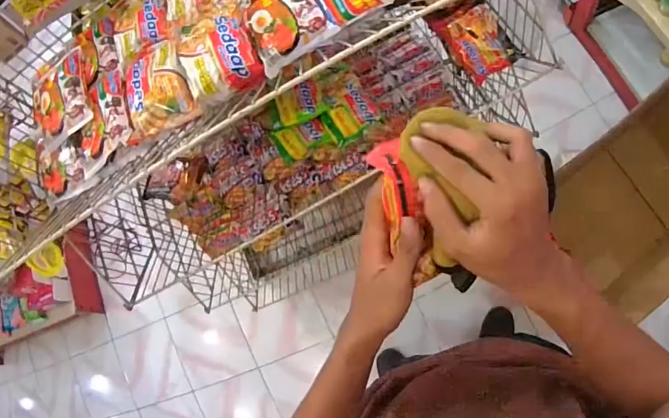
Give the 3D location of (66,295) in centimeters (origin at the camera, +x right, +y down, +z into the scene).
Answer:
(-103.7, 36.5, 153.2)

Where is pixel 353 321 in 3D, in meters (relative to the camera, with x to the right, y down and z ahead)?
(0.016, 0.101, 0.399)

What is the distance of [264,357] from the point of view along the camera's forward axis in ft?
4.934

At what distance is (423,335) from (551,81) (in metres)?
0.970

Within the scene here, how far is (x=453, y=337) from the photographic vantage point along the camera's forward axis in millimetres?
1294

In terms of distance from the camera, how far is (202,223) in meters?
1.138

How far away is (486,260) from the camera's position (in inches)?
13.28

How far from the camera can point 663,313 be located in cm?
133.3

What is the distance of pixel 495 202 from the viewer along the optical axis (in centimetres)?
31.4

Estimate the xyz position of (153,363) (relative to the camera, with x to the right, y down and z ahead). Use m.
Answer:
(-0.702, 0.612, 1.600)

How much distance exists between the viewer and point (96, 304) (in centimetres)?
168.7

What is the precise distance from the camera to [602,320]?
12.89 inches

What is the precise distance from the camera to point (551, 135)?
1.485 m
